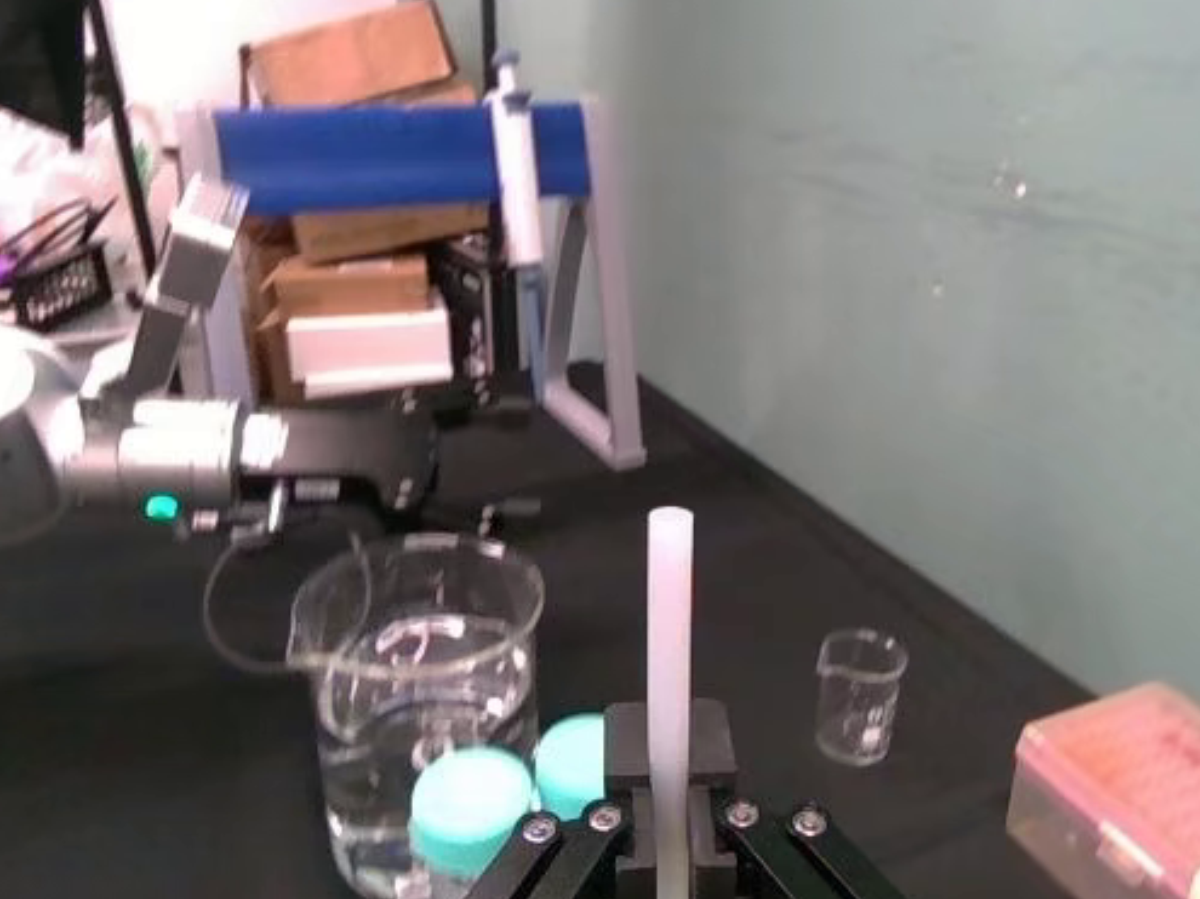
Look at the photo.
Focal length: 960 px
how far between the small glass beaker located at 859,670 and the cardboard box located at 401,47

about 159.8 centimetres

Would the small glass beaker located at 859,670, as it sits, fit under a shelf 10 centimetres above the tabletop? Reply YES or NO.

YES

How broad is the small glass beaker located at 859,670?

about 3.5 centimetres

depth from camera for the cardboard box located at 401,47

about 176.9 centimetres

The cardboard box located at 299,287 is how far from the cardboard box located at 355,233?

about 16.8 centimetres

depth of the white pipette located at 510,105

about 65.2 centimetres

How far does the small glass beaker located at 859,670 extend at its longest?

about 6.4 centimetres

